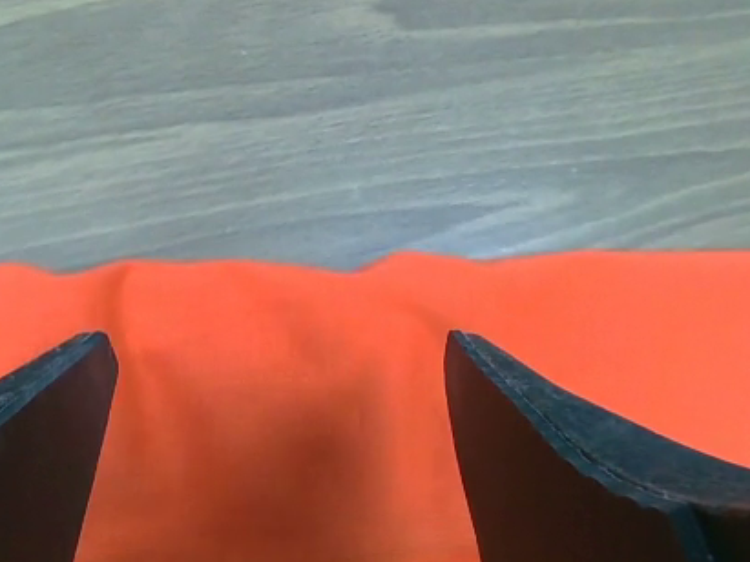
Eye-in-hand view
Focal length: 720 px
you're the gripper. is the orange t-shirt seen at (278,546) less than 4 cm from your fingertips?
a. Yes
b. No

b

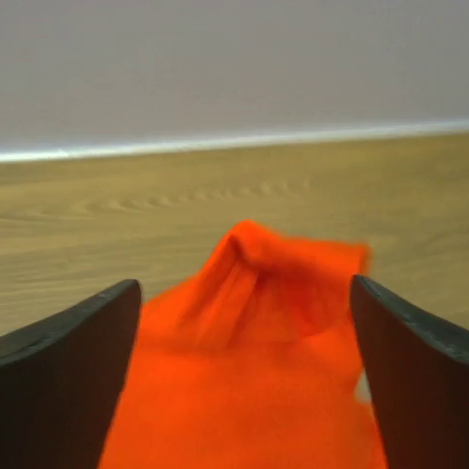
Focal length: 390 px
you're the gripper. is the orange t-shirt seen at (246,365) less than 10 cm from your fingertips?
a. No
b. Yes

a

